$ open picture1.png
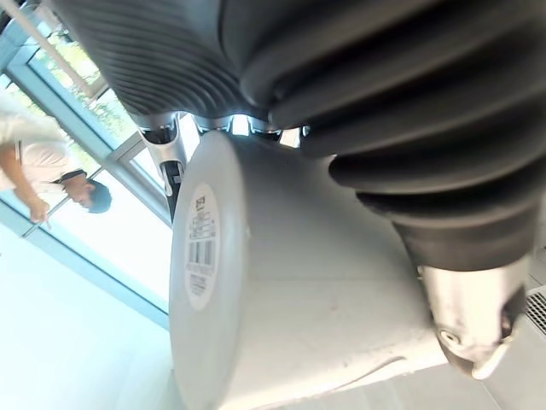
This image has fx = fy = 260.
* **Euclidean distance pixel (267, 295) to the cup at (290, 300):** 6 millimetres.
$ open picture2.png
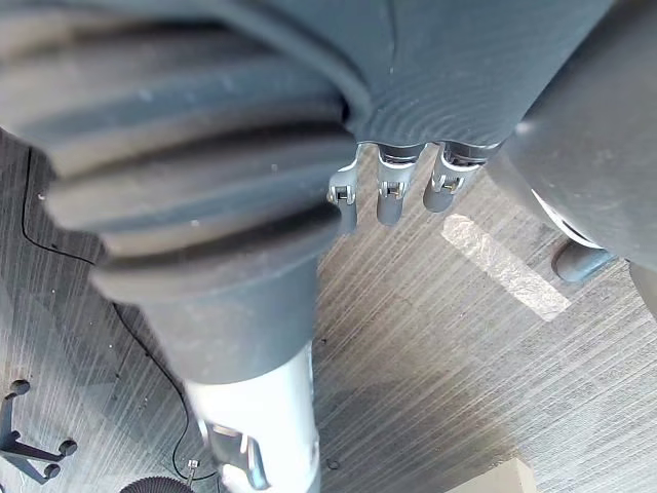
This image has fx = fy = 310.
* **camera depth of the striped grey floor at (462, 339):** 656 millimetres.
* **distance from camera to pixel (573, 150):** 97 millimetres.
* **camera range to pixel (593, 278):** 550 millimetres.
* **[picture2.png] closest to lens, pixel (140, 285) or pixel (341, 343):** Pixel (140, 285).
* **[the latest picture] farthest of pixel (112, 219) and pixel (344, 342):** Pixel (344, 342).
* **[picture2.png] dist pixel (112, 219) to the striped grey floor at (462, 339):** 715 millimetres.
